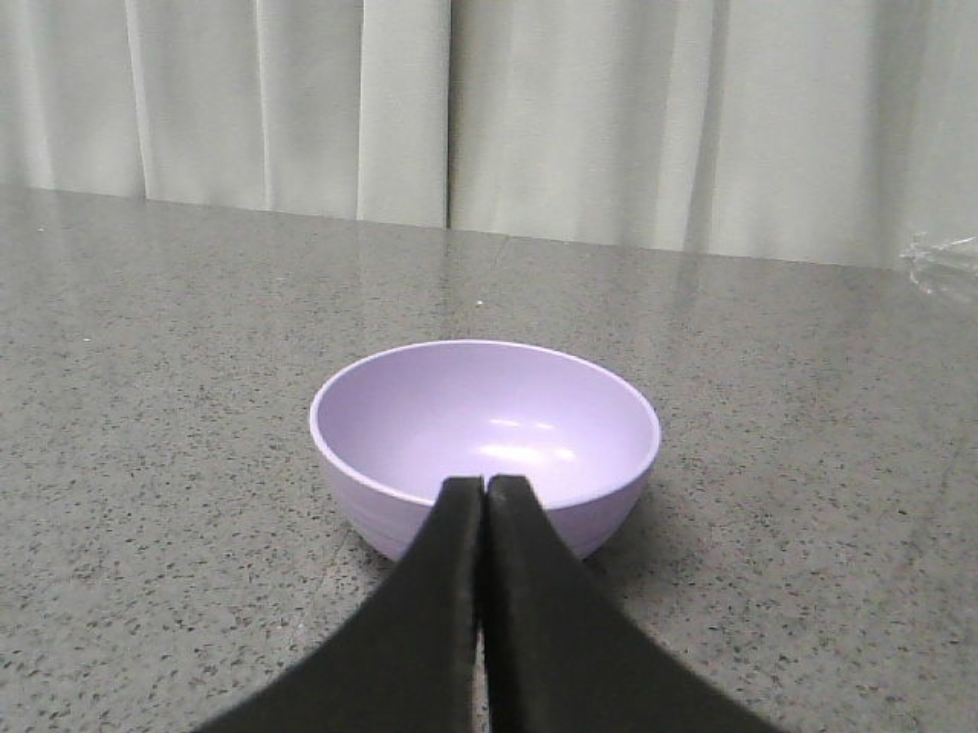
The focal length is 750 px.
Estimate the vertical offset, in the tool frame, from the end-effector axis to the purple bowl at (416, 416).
0.083 metres down
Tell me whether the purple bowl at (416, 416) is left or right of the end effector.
Left
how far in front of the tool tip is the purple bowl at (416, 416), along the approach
0.207 metres
